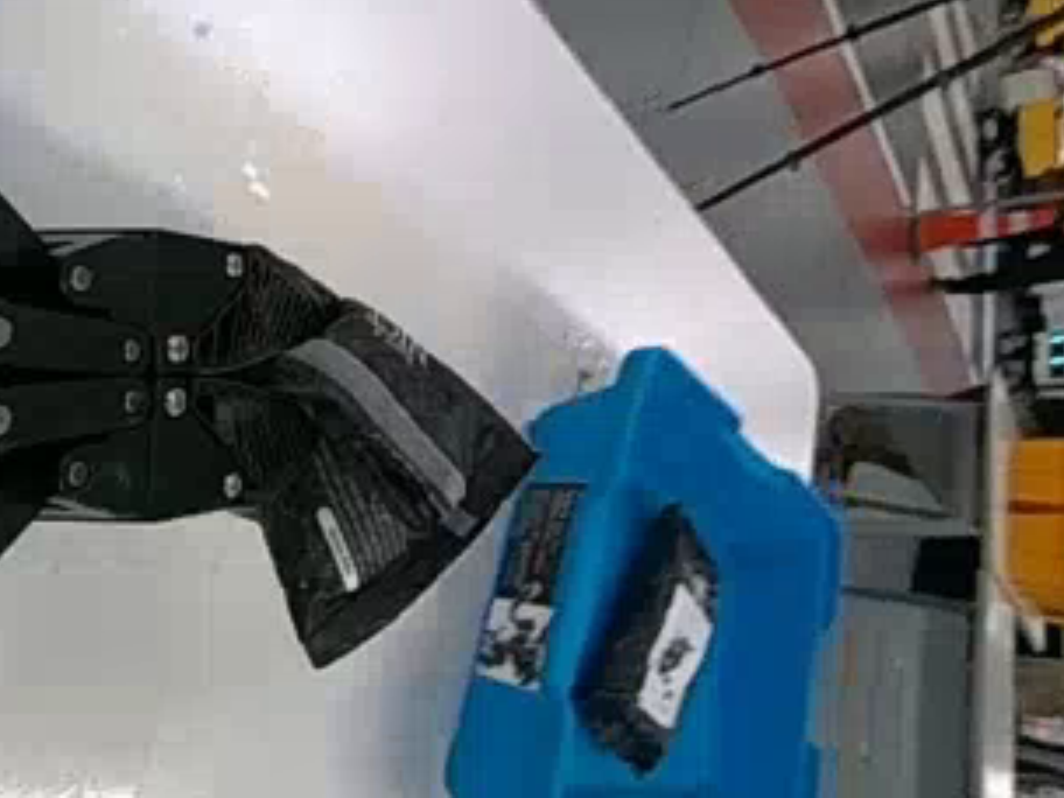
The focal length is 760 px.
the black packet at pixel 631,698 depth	39.4 cm
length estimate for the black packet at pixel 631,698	12.8 cm
